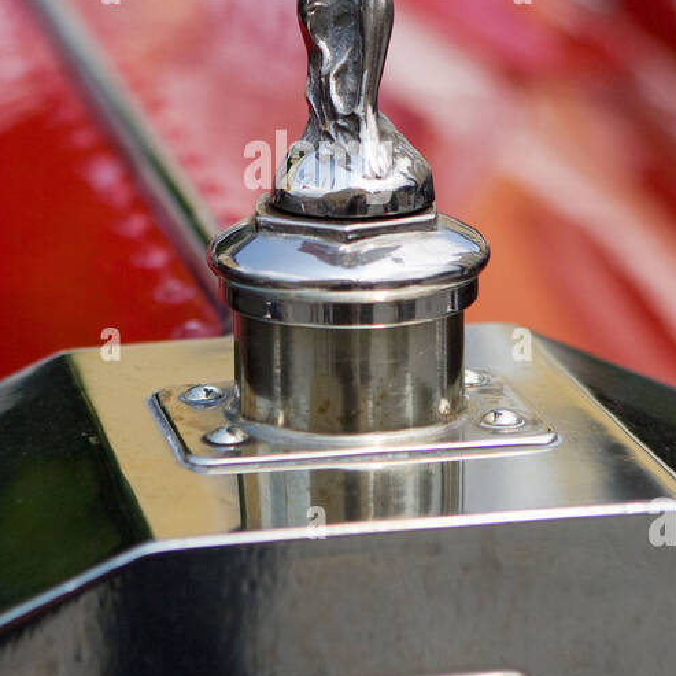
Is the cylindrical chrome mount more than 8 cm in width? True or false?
false
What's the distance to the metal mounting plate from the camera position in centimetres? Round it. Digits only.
55
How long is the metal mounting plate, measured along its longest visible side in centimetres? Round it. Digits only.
7
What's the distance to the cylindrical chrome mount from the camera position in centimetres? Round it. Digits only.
55
